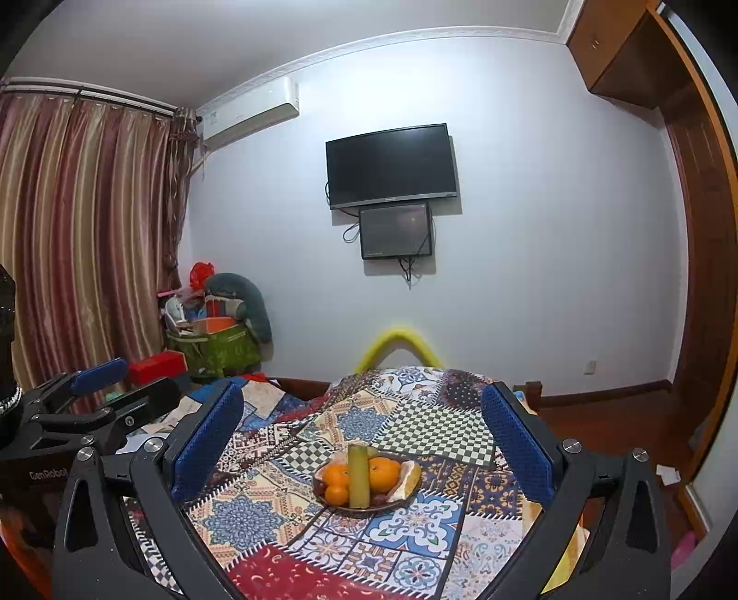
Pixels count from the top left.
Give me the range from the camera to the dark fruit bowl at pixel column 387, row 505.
362 millimetres
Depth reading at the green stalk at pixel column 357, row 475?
391 millimetres
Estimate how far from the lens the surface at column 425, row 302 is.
1581 millimetres
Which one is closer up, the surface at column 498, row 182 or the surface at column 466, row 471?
The surface at column 466, row 471
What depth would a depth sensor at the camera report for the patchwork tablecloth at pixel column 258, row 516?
348 millimetres
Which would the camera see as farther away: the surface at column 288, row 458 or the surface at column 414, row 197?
The surface at column 414, row 197
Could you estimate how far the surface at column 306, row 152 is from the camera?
1627 millimetres
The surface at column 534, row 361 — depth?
1439 millimetres
